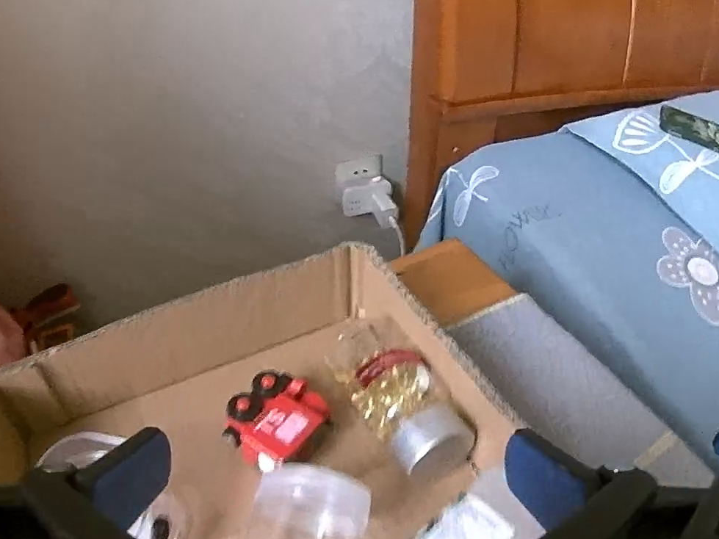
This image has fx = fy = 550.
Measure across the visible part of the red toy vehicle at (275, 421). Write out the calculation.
Real size ~ 5.3 cm
Opposite edges: (242, 452), (312, 389)
Size in pixels = sqrt((312 - 242)**2 + (452 - 389)**2) = 94 px
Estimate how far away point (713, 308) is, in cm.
52.2
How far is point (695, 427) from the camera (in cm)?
42.8
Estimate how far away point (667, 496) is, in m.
0.081
